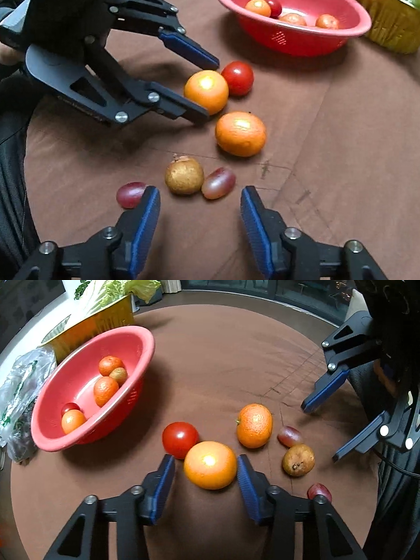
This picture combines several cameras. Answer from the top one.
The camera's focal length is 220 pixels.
Q1. I want to know how far the grape near (219, 183) is from the camera. (Unit: cm) No need to be exact.
A1. Along the camera's viewing axis, the grape near (219, 183) is 14 centimetres out.

Q2. To pick up the grape near (219, 183), how wide is it across? (Unit: cm) No need to be exact.
A2. The real width of the grape near (219, 183) is roughly 2 centimetres.

Q3. From the camera, how far is the brown fruit near (184, 176)? (Unit: cm) No need to be exact.
A3. The range from the camera to the brown fruit near (184, 176) is 14 centimetres.

